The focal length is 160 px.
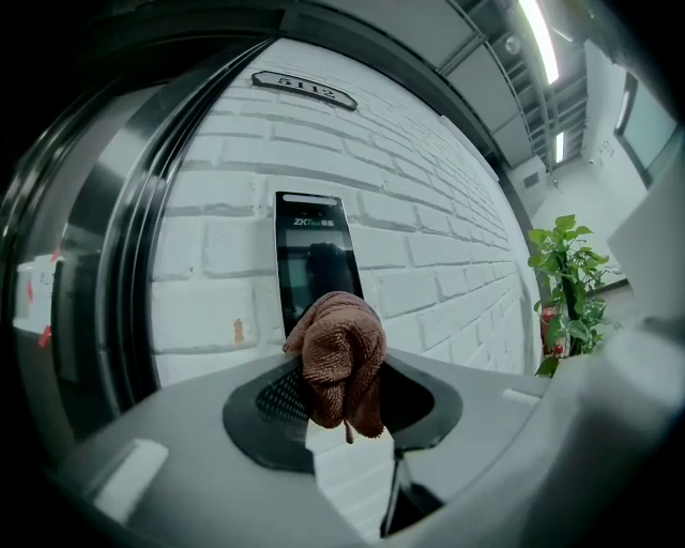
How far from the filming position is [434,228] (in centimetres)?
28.8

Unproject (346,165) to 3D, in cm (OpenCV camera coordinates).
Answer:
(0.5, -16.6, 22.4)

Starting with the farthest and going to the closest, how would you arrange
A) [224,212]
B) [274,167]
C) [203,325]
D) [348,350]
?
[274,167]
[224,212]
[203,325]
[348,350]

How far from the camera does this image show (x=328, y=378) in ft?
0.260

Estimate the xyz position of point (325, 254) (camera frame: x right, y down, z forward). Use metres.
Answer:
(-0.015, -0.016, 0.140)

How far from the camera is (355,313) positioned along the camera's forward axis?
0.296 ft

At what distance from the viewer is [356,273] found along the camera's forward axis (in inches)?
5.80

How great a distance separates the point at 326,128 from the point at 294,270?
0.279 metres

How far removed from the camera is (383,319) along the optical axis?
0.594 ft

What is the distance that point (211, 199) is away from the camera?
128mm

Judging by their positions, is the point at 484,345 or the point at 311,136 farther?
the point at 484,345

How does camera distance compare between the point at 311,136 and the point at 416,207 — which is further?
the point at 416,207

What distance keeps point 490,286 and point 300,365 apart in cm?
54.9

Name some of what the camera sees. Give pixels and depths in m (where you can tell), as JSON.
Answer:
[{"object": "potted plant", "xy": [567, 284]}, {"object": "brown cloth", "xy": [340, 359], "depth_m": 0.081}]

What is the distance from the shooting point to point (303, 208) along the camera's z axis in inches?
5.62

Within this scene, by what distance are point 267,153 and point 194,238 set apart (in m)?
0.138

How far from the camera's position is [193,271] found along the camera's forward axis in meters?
0.109

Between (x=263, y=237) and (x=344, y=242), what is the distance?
7.8 centimetres
